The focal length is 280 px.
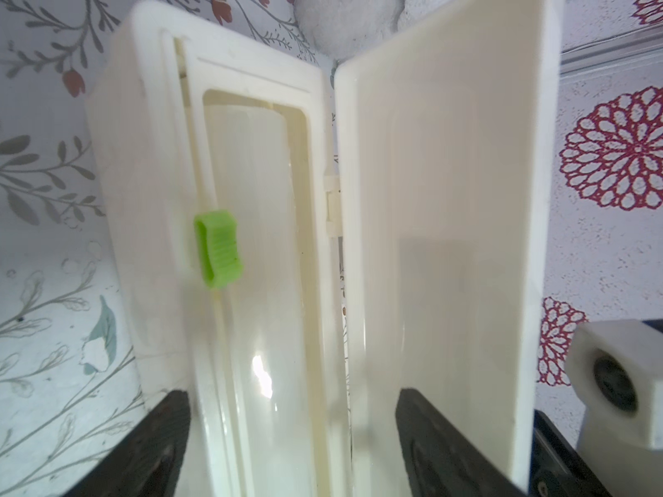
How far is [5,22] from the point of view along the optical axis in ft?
0.311

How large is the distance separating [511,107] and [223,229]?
9.3 centimetres

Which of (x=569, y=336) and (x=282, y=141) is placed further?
(x=569, y=336)

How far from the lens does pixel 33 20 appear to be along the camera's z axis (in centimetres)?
10.1

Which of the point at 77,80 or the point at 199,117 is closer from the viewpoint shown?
the point at 199,117

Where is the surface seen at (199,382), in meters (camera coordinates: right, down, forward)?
(-0.045, 0.043, 0.091)

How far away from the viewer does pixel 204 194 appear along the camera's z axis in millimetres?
89

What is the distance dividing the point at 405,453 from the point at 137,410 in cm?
14.0

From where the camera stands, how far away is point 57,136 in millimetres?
109

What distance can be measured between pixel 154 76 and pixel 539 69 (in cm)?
10.6

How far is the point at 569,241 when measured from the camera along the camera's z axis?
62.5 centimetres

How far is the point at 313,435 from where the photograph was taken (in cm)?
15.0

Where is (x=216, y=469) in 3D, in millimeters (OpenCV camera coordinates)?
(-42, 76, 98)

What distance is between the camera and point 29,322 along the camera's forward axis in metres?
0.105

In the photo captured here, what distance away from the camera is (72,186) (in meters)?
0.114

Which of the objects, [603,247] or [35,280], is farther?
[603,247]

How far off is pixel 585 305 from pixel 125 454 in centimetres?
77.0
